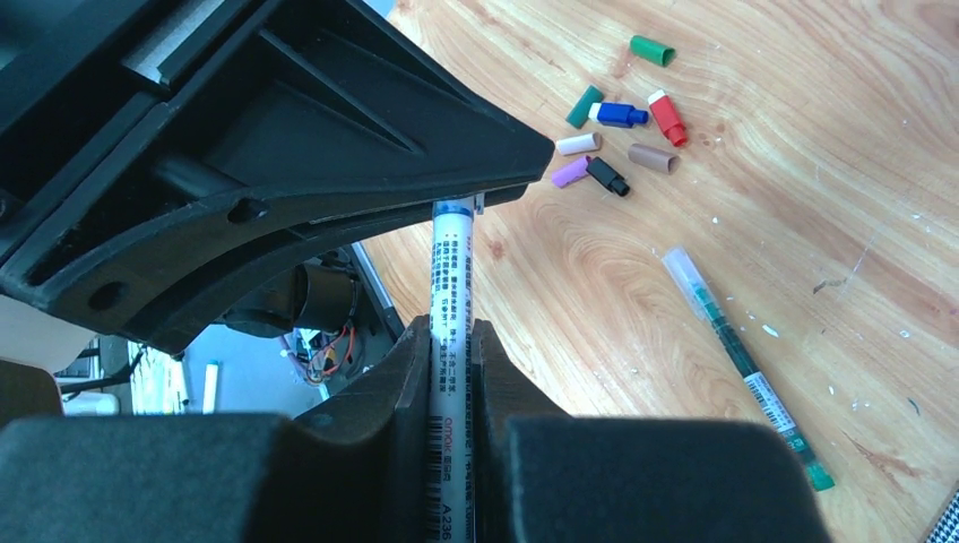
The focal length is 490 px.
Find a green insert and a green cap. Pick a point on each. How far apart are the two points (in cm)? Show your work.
Green insert: at (594, 95), depth ≈ 35.1 cm
Green cap: at (650, 50), depth ≈ 32.6 cm
Gap in the image plane ≈ 3.9 cm
Depth gap = 35.1 − 32.6 = 2.5 cm
Total distance = √(gap in the image plane² + depth gap²) = √(3.9² + 2.5²) = 4.6 cm
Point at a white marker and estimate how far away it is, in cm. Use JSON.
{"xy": [450, 277], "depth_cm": 12.7}
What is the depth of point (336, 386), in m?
0.482
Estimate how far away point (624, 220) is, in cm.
32.5
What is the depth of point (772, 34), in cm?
28.7
